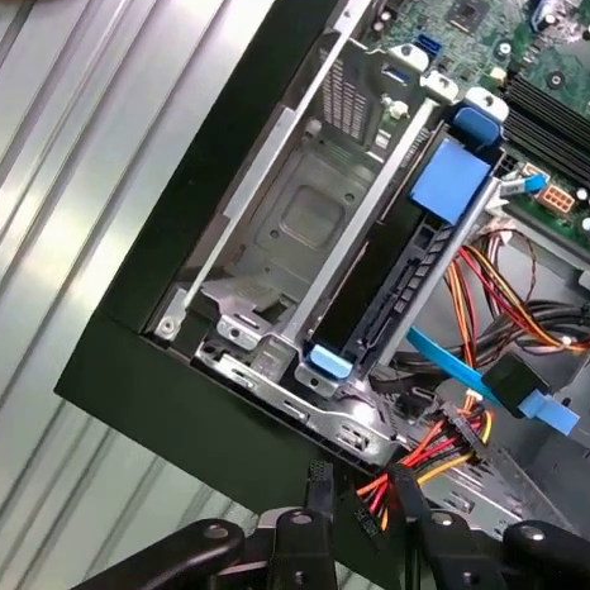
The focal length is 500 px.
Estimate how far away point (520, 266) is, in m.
0.338
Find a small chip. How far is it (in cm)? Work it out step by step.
Pixel: (471, 8)
Opposite edges: (455, 4), (481, 19)
Apparent span = sqrt((481 - 455)^2 + (19 - 4)^2) = 30 px
Actual span ≈ 1.9 cm
Depth = focal length * actual span / apparent span = 500 * 1.9 / 30 = 31.7 cm
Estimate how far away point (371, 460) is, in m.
0.185
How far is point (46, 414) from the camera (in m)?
0.361
